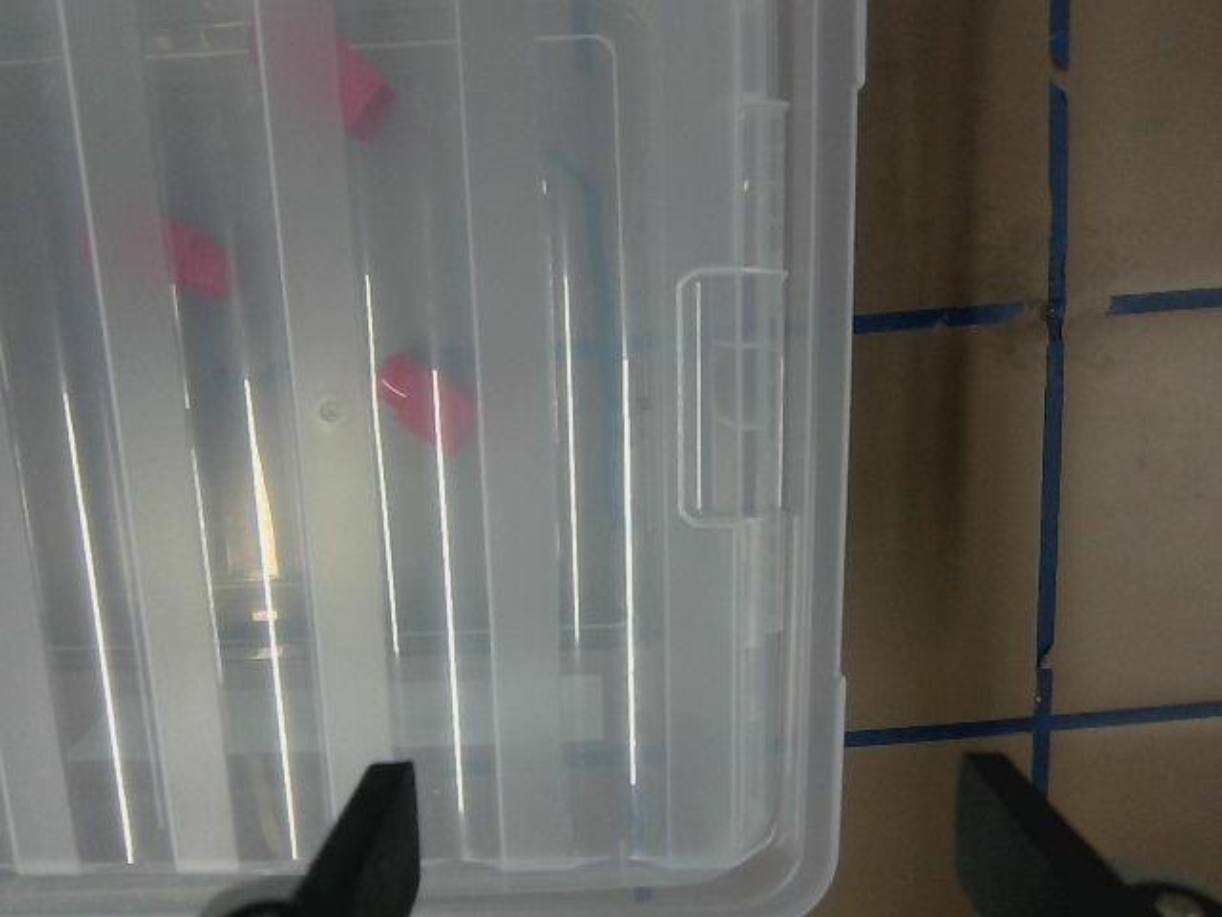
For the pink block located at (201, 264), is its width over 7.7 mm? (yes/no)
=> yes
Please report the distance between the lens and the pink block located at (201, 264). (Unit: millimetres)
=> 314 mm
